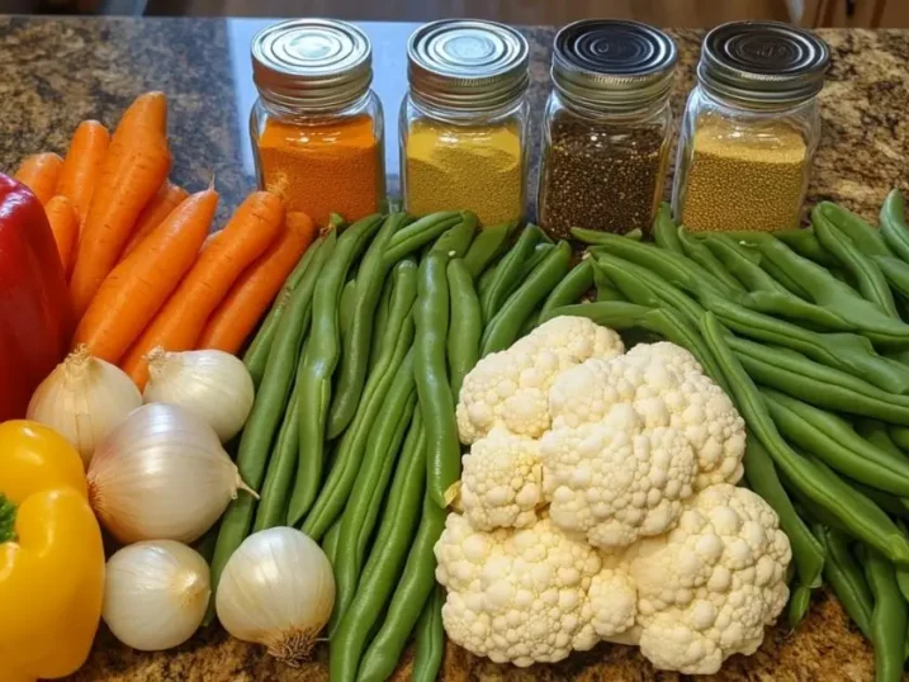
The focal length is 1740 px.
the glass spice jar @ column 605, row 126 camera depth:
66.2 cm
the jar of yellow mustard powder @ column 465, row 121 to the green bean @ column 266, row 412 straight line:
13.9 cm
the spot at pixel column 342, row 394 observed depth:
62.2 cm
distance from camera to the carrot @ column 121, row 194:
67.3 cm
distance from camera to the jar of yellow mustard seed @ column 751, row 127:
66.2 cm
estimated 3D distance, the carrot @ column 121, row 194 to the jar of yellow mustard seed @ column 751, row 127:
24.4 cm
